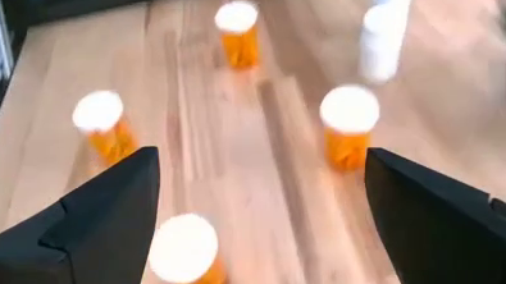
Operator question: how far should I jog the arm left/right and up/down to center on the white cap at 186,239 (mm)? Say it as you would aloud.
left forty-one millimetres; down one hundred thirty-eight millimetres
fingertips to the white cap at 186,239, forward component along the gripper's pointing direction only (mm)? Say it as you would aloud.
one hundred thirty-two millimetres
